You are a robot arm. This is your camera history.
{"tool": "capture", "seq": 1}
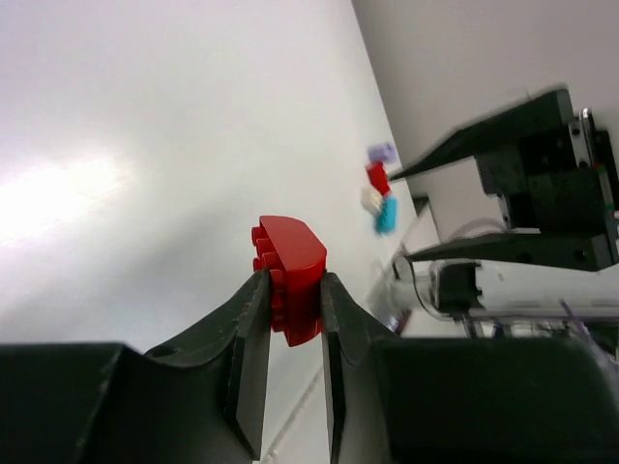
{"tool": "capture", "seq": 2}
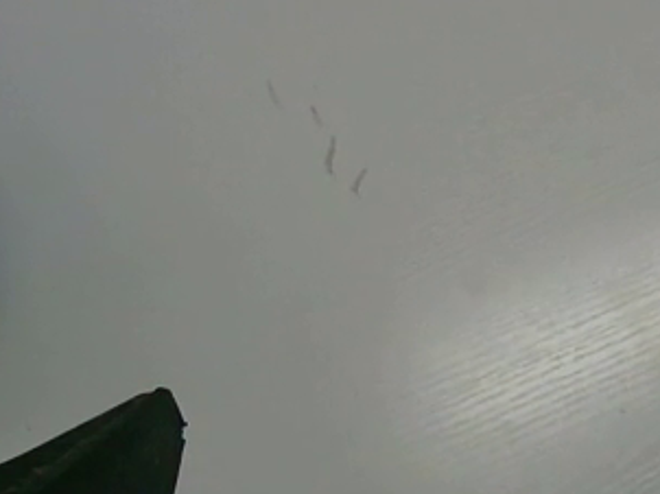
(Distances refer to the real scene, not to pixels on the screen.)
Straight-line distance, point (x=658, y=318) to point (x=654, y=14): 156 mm.
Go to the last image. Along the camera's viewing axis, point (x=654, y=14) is 422 mm out.
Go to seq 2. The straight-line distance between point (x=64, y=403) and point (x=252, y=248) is 101 mm.
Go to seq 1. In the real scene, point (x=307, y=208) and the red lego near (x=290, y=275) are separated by 399 mm, point to point.
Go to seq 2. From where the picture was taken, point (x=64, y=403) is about 369 mm away.
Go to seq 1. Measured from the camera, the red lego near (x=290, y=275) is 132 mm away.
